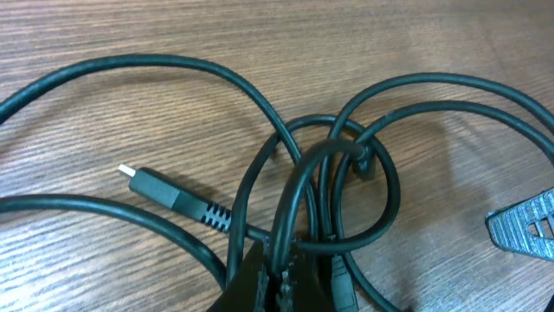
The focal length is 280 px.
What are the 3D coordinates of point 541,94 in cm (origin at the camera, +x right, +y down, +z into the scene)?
(23.6, -5.5, 24.9)

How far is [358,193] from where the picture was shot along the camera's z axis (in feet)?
0.531

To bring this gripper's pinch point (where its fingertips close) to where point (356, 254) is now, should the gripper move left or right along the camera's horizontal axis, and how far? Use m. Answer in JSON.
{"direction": "right", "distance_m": 0.043}

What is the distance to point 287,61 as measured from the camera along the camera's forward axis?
171 mm

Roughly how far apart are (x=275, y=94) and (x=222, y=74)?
0.032 metres

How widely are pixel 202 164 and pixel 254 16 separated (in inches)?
3.92

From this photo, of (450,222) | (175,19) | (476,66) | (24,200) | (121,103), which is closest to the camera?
(24,200)

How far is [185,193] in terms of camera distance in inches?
4.89

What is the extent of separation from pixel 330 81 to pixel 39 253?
167 mm

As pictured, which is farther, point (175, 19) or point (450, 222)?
point (450, 222)

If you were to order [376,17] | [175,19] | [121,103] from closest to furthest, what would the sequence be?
[121,103], [175,19], [376,17]

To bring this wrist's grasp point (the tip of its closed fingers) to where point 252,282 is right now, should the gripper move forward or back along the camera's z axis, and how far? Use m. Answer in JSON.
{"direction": "back", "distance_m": 0.030}

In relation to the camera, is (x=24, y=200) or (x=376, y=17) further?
(x=376, y=17)

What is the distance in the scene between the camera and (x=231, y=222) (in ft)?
0.382

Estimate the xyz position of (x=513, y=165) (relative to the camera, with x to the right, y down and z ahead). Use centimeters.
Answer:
(18.0, 0.6, 21.1)

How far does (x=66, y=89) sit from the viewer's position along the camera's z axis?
128mm

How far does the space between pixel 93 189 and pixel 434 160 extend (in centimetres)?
19.7

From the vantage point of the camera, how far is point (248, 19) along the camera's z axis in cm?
17.1

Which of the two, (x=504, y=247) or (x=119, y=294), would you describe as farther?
(x=504, y=247)

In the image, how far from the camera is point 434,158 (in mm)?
188

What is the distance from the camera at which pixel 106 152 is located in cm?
12.6

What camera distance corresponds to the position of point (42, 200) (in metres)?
0.110

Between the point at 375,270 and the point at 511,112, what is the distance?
186 millimetres

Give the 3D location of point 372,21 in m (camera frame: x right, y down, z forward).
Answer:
(0.070, -0.100, 0.206)

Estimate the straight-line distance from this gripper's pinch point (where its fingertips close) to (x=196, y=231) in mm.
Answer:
50

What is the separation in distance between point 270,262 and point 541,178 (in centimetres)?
25.0

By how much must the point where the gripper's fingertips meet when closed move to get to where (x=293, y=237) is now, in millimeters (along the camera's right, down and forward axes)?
(9, 8, 48)
